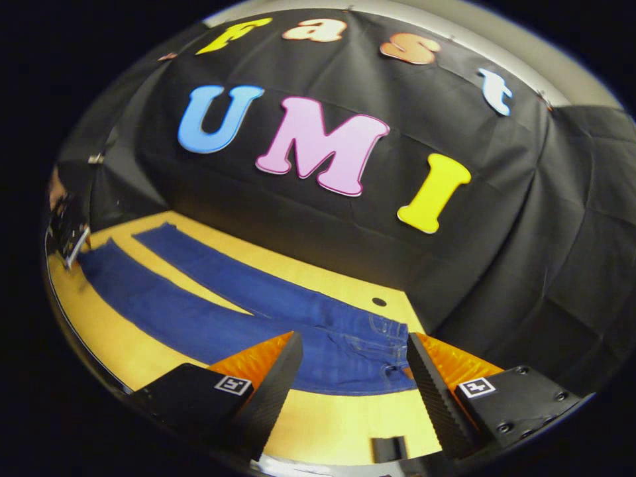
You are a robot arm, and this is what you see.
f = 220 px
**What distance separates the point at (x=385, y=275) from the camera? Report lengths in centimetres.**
74.4 centimetres

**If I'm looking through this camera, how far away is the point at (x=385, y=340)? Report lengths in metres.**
0.462 metres

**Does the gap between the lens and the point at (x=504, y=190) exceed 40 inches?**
no

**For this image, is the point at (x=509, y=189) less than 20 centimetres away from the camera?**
no

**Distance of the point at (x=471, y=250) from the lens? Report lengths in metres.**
0.631 metres

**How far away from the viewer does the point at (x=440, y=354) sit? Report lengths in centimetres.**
8.8 centimetres

